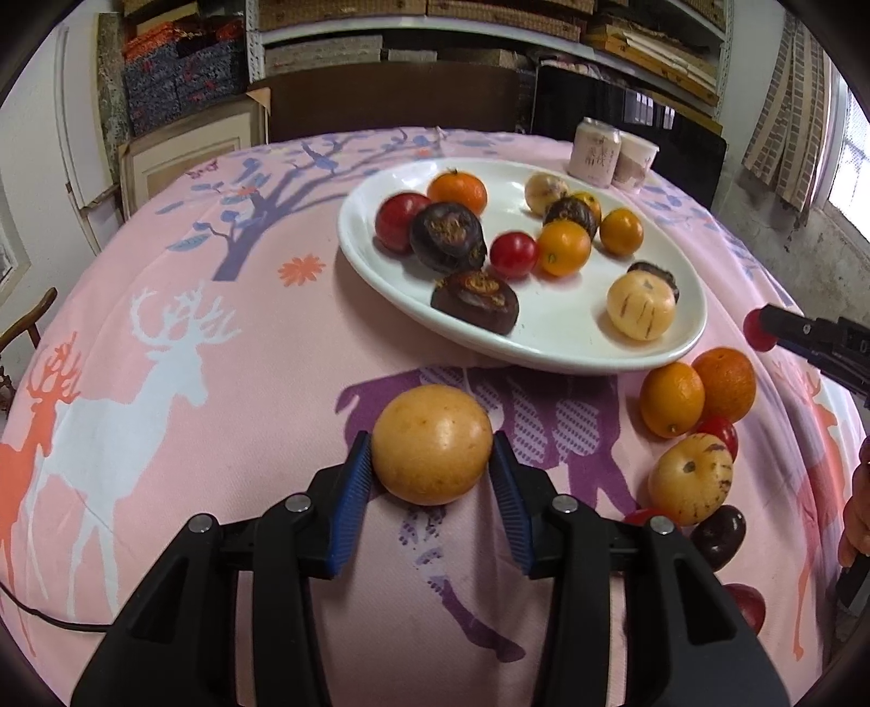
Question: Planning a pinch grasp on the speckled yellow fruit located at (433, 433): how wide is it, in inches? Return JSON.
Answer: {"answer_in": 1.6}

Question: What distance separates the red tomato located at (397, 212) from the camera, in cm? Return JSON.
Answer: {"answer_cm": 18.1}

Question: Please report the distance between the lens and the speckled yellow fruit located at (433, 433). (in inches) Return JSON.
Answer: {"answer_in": 4.1}

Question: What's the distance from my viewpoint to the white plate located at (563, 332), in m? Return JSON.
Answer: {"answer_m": 0.169}

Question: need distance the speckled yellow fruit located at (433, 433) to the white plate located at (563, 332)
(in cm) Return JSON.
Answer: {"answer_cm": 10.3}

